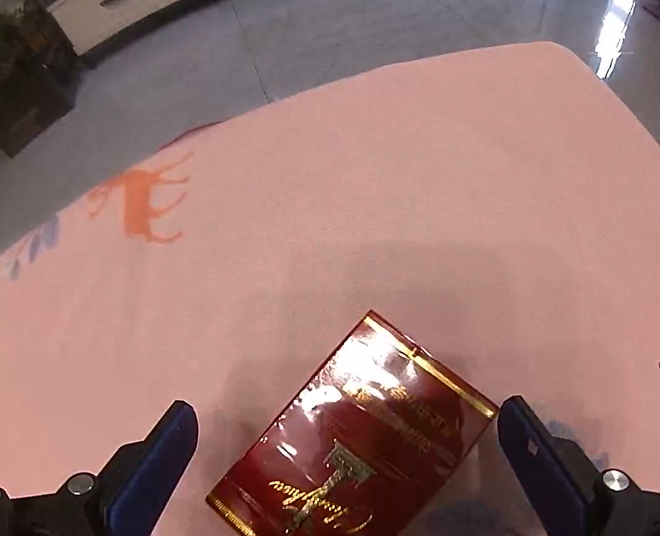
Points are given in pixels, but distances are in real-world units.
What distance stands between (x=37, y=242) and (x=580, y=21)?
1489 mm

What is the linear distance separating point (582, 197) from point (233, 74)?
1.023 metres

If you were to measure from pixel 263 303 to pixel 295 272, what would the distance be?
0.019 metres

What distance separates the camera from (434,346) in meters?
0.143

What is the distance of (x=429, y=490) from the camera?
0.335ft

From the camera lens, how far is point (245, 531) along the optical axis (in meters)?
0.103

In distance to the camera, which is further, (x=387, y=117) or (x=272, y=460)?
(x=387, y=117)

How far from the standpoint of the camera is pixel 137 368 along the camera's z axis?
0.159 metres

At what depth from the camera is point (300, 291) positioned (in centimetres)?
16.2

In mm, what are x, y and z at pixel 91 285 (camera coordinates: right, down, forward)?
(-133, 7, 183)

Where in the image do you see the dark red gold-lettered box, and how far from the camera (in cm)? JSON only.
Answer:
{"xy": [356, 465], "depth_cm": 10.9}

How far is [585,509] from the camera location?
0.057 meters

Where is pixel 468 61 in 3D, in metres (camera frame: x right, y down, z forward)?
(0.085, -0.134, 0.208)

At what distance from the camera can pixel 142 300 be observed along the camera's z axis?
6.83 inches

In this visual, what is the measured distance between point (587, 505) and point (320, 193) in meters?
0.162

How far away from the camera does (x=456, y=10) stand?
3.083 feet

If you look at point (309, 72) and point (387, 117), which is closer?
point (387, 117)

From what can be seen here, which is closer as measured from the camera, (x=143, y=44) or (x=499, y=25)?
(x=499, y=25)
